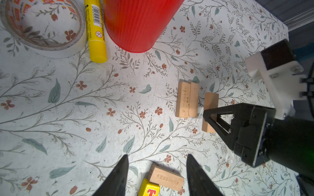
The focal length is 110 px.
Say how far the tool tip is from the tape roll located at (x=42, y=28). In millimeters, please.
about 242 mm
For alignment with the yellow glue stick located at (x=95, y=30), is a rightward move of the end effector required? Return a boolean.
false
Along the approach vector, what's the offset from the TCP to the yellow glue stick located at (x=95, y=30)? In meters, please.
about 0.141 m
